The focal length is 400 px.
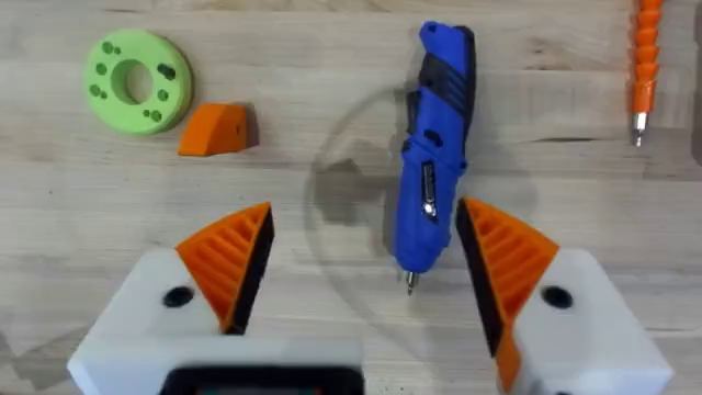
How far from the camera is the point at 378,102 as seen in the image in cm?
35.5

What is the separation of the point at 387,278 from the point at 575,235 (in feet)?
0.572

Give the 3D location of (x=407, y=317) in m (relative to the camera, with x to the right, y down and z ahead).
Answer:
(0.049, 0.121, 0.384)

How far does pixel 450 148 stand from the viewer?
319mm

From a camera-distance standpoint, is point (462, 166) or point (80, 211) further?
point (80, 211)

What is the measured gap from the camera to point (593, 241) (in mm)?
363

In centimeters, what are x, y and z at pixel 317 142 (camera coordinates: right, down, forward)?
(-3.5, -4.5, 36.3)

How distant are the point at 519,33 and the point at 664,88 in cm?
13.1

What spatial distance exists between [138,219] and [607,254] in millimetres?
437

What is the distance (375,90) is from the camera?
1.159 ft

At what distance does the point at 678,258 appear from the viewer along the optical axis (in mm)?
361

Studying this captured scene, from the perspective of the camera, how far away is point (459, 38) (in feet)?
1.015

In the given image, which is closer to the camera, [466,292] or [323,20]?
[323,20]

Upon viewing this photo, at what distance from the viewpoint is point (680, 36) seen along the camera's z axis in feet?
1.093

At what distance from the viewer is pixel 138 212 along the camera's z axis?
1.256 feet

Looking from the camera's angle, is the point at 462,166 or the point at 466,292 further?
the point at 466,292

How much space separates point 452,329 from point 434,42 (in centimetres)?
26.0

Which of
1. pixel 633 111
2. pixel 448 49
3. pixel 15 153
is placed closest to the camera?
pixel 448 49

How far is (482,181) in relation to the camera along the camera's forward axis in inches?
14.19

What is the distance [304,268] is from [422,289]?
114mm

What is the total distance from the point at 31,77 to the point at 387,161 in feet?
1.102

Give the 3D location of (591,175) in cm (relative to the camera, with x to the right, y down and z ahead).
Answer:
(20.8, -1.5, 35.4)

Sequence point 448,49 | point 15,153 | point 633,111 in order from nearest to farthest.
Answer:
1. point 448,49
2. point 633,111
3. point 15,153
